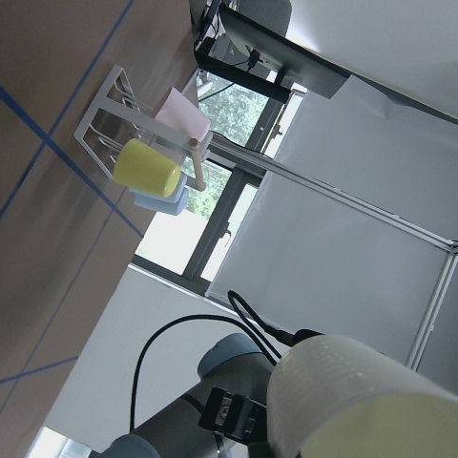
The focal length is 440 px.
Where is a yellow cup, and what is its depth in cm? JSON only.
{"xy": [143, 169], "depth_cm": 66.0}
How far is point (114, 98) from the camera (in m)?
0.726
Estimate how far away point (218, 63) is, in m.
1.207
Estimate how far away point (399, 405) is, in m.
0.190
